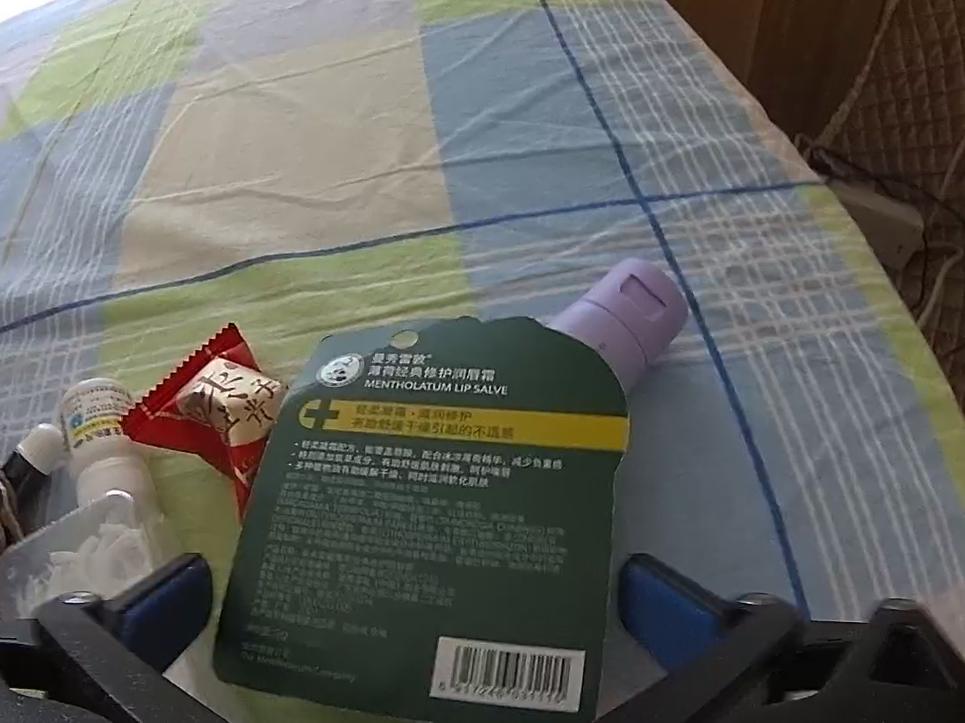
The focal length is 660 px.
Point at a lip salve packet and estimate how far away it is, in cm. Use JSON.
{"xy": [437, 524], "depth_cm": 15.0}
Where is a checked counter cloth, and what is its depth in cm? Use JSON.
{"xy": [322, 146], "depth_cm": 28.7}
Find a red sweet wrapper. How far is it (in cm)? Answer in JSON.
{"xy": [212, 409], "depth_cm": 18.6}
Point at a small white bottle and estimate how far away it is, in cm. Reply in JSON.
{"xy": [99, 443], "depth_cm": 18.9}
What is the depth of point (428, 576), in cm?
14.7
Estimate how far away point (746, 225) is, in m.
0.230
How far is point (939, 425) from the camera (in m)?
0.173
